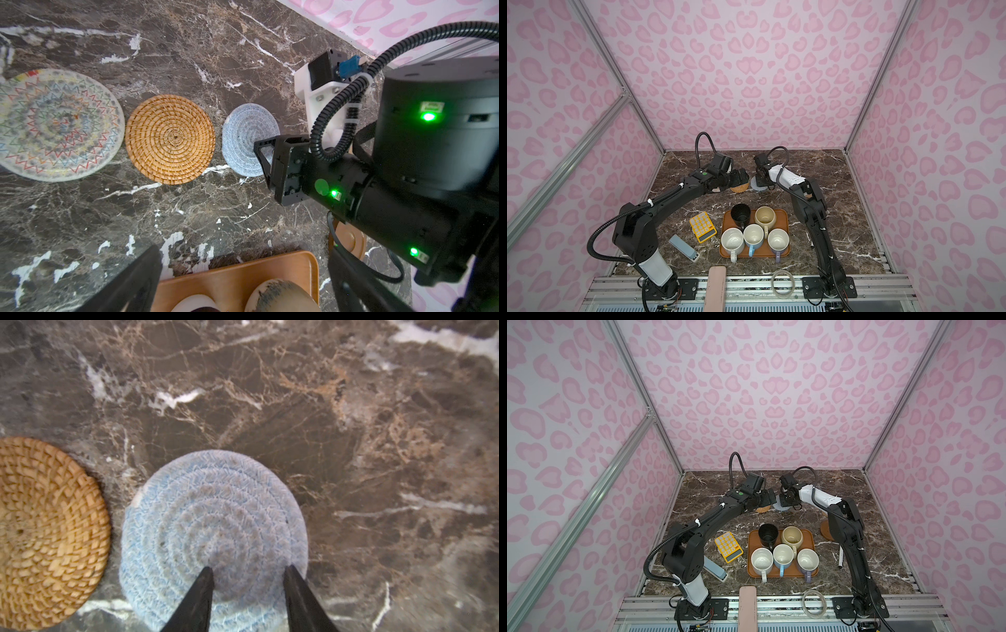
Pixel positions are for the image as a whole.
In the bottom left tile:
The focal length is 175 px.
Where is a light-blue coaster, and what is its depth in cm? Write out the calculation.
Pixel: (213, 525)
Edge pixels: (121, 539), (307, 542)
Apparent size = sqrt((307 - 121)^2 + (542 - 539)^2) = 186 px
True size ≈ 10.4 cm
Distance = focal length * true size / apparent size = 175 * 10.4 / 186 = 9.8 cm
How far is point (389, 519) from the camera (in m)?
0.098
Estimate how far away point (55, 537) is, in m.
0.102
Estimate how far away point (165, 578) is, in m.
0.098
